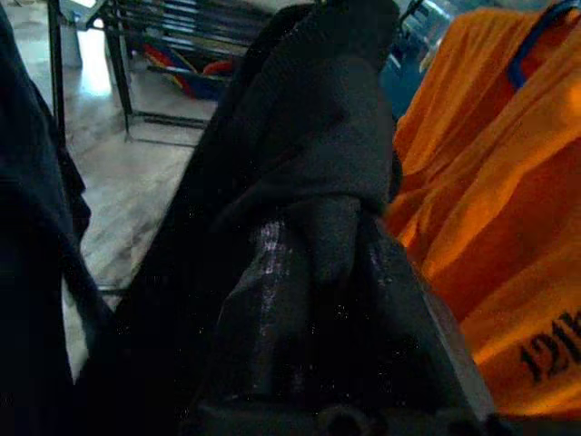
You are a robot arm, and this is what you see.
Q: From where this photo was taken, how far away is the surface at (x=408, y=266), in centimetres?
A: 6.8
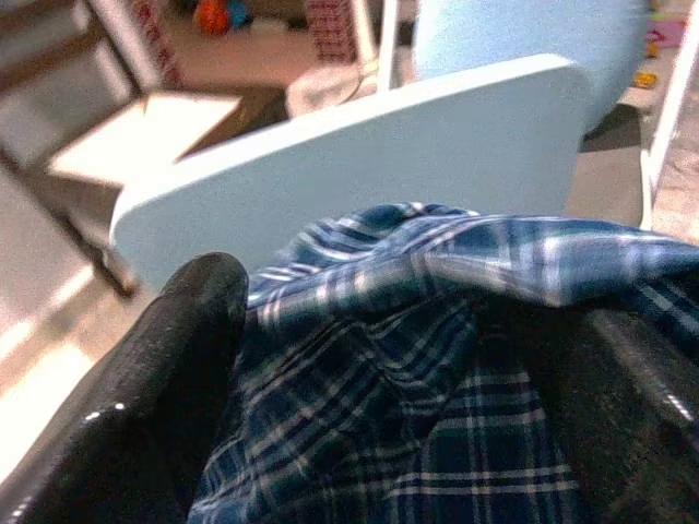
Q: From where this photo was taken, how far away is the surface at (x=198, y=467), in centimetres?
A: 7.2
